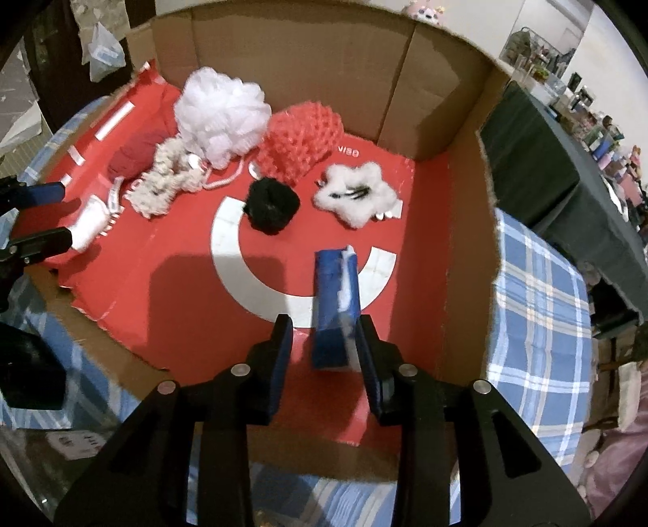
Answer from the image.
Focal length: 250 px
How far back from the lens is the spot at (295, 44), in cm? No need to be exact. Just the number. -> 16
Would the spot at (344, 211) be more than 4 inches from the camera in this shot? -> Yes.
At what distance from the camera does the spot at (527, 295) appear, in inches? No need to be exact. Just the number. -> 7
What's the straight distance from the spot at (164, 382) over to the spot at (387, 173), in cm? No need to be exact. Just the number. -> 23
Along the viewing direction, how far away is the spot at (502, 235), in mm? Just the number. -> 212
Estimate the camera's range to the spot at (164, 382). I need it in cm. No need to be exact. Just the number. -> 6
